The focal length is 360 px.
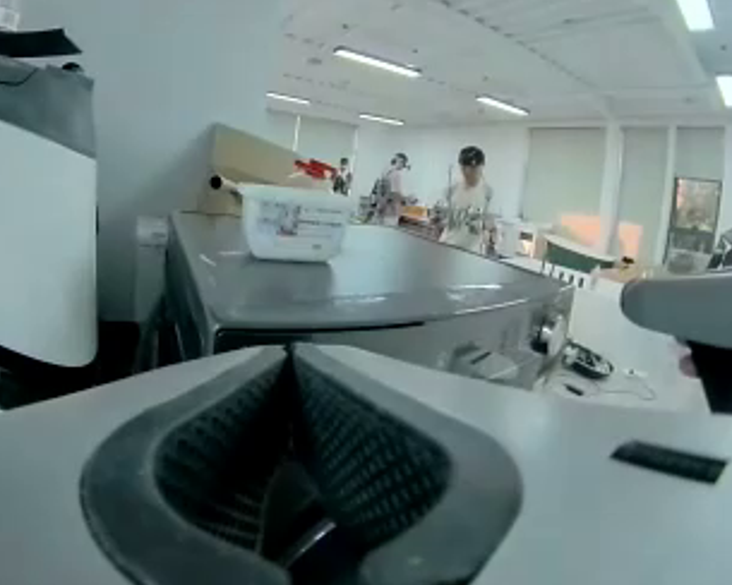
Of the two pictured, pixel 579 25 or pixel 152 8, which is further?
pixel 579 25

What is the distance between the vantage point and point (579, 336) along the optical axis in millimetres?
3029

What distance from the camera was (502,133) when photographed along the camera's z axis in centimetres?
574.5

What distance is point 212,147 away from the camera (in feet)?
4.478

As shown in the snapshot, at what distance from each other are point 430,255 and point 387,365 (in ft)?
1.959

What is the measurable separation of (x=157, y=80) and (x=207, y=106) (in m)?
0.252

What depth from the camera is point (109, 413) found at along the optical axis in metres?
0.073

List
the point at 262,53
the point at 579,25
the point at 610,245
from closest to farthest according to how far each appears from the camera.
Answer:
the point at 262,53 → the point at 579,25 → the point at 610,245

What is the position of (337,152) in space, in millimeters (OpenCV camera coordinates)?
(-387, -2067, 5094)

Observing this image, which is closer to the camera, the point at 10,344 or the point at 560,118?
the point at 10,344

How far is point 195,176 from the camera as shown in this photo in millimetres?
1405

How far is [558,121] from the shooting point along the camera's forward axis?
17.288ft

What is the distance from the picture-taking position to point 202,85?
125.2 centimetres

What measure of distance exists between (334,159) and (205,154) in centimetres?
394.7

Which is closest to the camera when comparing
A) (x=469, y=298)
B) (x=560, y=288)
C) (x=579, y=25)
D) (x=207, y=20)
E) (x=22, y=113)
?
(x=22, y=113)

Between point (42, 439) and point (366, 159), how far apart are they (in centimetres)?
541.4

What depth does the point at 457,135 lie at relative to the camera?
558.7cm

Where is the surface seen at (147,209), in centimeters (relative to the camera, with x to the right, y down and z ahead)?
(-92.2, -31.4, 132.7)

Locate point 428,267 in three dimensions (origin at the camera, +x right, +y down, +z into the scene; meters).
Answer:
(0.099, -0.038, 0.586)

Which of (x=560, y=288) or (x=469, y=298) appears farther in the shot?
(x=560, y=288)

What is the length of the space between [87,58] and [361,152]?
4.420 meters

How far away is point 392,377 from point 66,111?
443 mm

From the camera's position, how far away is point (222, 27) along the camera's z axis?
118.9 cm
